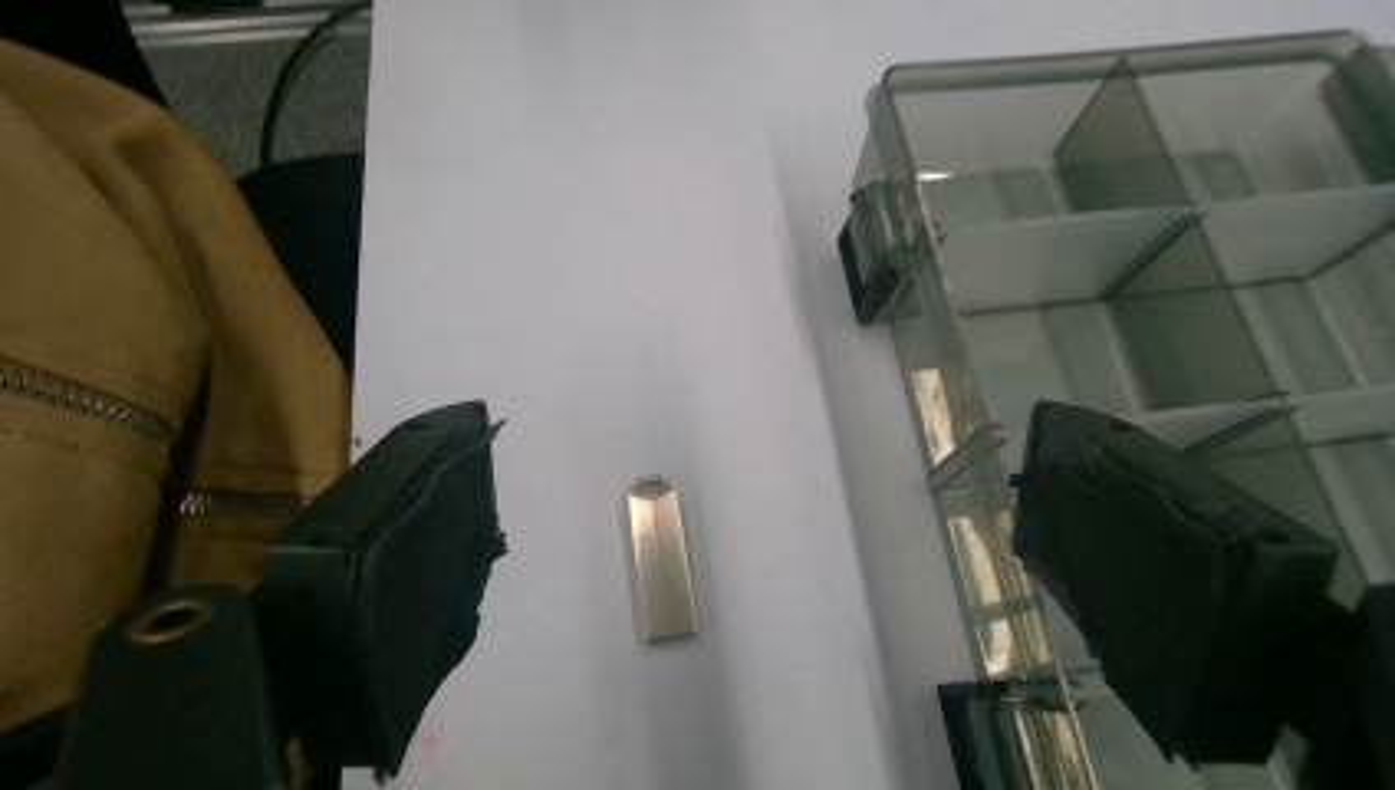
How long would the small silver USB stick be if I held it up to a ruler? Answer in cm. 3.6 cm.
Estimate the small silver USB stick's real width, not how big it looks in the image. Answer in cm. 1.4 cm.
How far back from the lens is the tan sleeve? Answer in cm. 17.7 cm.
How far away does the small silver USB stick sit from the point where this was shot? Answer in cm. 16.7 cm.
